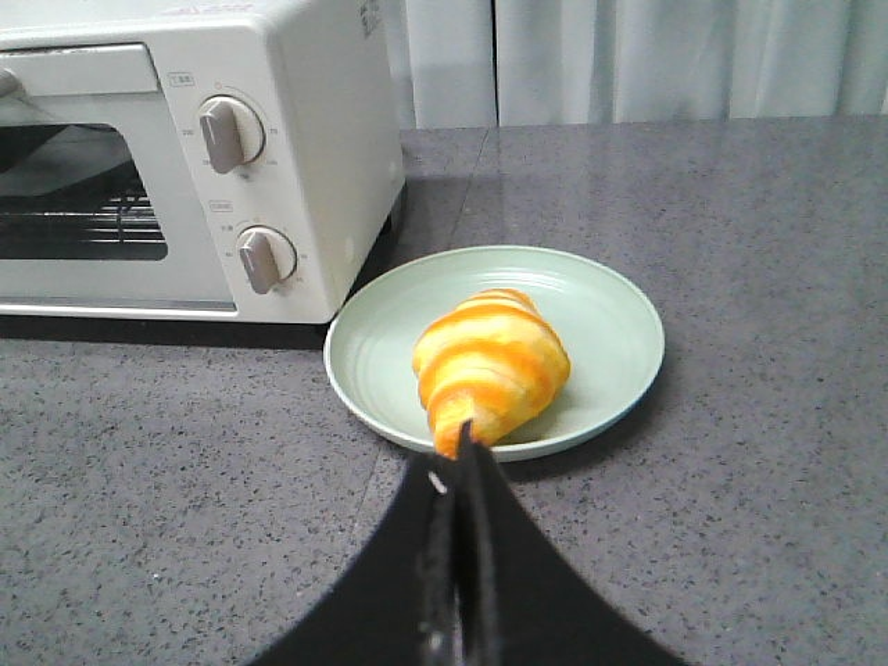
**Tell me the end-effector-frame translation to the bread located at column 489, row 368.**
1.9 cm right / 6.7 cm down / 20.0 cm forward.

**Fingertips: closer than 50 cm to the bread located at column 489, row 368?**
Yes.

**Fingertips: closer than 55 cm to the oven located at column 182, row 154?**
Yes.

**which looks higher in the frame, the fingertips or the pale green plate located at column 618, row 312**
The pale green plate located at column 618, row 312.

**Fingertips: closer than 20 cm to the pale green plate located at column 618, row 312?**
No.

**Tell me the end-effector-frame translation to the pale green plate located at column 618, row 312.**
10.6 cm right / 7.6 cm down / 30.2 cm forward.

